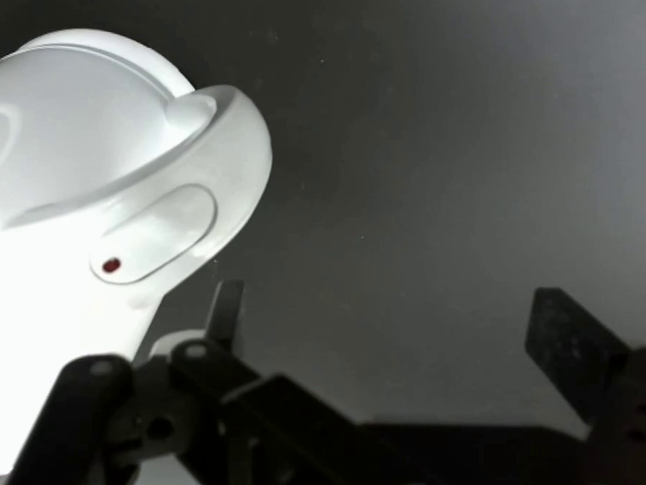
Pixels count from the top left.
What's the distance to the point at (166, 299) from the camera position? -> 37.5 cm
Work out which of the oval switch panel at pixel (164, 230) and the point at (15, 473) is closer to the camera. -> The point at (15, 473)
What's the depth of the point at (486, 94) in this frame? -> 29.7 cm
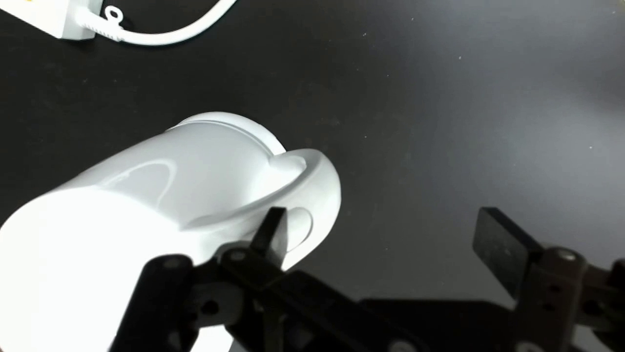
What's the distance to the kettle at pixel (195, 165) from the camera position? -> 21.8 cm
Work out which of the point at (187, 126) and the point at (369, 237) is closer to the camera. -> The point at (187, 126)
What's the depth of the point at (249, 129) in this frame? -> 30.6 cm
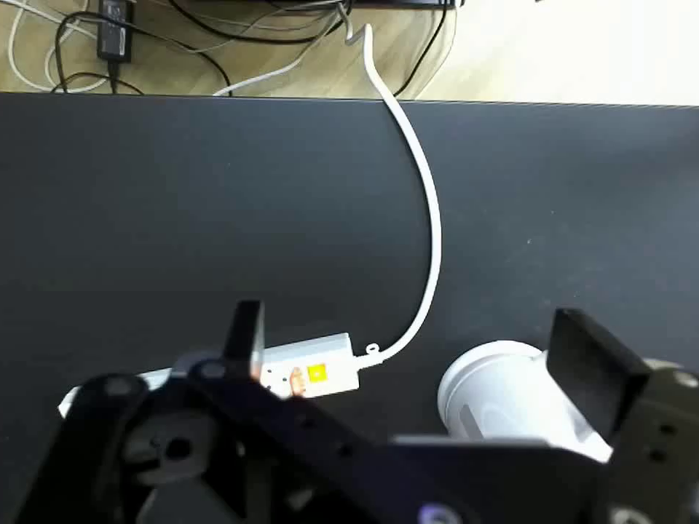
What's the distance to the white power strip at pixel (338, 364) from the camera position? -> 55.8 cm
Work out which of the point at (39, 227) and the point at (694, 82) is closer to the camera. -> The point at (39, 227)
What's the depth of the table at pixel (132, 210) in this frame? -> 52.6 cm
